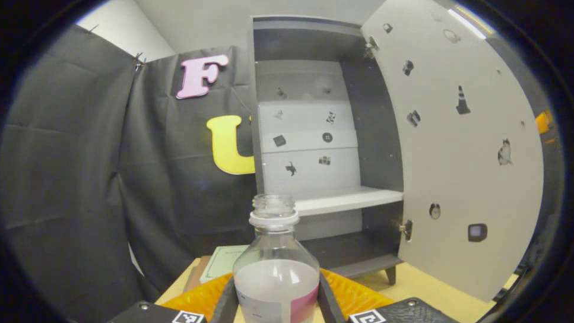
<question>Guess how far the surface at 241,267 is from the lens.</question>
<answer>Approximately 100 millimeters.</answer>
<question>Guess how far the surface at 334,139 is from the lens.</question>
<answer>Approximately 704 millimeters.</answer>
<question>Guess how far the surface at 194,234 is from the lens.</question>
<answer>Approximately 741 millimeters.</answer>
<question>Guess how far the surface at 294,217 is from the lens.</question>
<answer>Approximately 108 millimeters.</answer>
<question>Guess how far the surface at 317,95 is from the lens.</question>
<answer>Approximately 722 millimeters.</answer>
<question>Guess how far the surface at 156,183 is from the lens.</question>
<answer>Approximately 722 millimeters.</answer>
